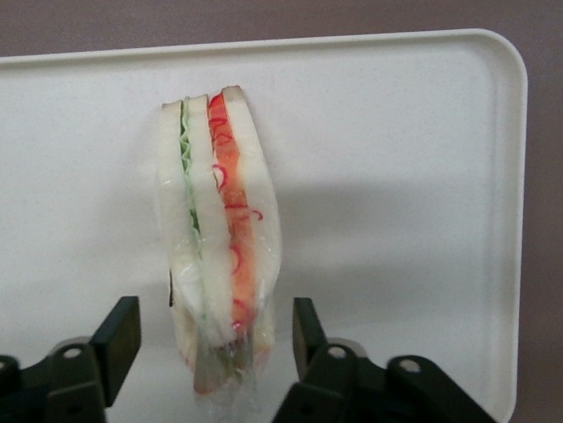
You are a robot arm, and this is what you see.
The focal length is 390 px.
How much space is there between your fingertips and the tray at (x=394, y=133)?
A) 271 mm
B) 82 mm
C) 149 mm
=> C
